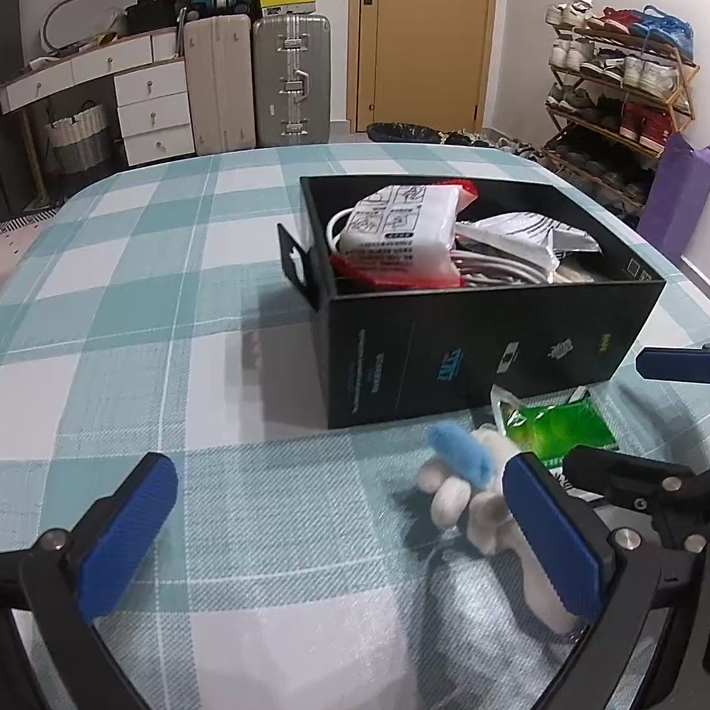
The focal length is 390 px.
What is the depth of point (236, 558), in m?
0.13
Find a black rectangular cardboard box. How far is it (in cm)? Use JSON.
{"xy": [408, 353], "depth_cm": 14.8}
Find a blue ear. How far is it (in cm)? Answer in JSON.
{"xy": [461, 451], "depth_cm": 13.1}
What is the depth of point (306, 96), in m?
1.52
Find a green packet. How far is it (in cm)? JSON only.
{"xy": [550, 431], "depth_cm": 15.5}
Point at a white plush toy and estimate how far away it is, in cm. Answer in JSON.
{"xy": [493, 531], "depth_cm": 12.0}
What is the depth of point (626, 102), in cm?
96.1
